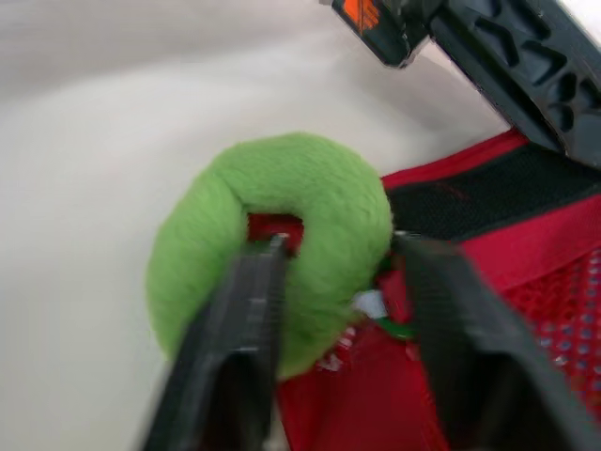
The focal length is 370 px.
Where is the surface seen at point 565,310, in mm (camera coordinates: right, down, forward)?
(73, 24, 101)

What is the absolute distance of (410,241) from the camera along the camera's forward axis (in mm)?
84

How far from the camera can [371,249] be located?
0.094 meters

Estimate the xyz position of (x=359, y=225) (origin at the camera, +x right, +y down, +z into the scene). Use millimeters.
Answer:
(14, 0, 94)

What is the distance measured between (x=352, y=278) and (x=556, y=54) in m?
0.087

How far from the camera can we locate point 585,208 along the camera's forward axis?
0.107 metres

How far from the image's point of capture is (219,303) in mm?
64

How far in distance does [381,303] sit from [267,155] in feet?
0.159

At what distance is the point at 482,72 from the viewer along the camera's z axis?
11.3 cm

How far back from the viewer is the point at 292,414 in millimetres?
92

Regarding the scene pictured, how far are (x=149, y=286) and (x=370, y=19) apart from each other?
10.4cm

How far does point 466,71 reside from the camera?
0.379ft

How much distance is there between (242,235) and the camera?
0.320 feet

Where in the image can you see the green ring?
(283, 188)

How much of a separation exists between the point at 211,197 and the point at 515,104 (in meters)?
0.097
